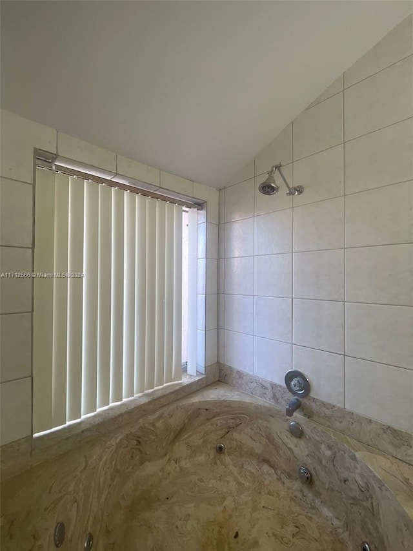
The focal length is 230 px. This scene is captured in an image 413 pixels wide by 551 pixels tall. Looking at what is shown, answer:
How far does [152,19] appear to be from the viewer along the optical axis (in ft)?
2.60

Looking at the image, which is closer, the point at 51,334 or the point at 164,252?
the point at 51,334

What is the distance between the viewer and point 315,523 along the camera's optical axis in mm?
1069

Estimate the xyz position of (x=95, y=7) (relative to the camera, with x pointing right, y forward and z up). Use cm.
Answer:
(-36, 73, 87)

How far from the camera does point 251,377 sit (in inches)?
59.4

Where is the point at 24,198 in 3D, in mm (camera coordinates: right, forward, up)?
(-774, 959, 326)

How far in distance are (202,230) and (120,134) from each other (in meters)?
0.79

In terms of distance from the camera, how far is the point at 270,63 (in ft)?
3.30

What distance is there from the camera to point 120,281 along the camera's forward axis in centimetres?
130

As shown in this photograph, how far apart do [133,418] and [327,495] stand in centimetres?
105

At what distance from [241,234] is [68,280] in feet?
3.58

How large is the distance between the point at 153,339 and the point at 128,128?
120cm

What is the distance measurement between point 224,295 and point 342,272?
2.68 ft

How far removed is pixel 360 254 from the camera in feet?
3.47

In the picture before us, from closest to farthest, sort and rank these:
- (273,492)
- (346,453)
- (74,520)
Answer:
(74,520)
(346,453)
(273,492)

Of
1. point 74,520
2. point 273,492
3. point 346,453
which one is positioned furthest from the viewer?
point 273,492

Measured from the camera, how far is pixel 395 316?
3.16 feet

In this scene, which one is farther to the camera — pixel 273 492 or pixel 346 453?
pixel 273 492

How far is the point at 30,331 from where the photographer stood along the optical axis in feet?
3.18

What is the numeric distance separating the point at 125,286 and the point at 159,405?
2.50 feet

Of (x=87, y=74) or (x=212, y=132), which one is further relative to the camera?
(x=212, y=132)

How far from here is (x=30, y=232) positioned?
97 cm

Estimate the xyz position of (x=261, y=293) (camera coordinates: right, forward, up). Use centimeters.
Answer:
(36, 146, -12)
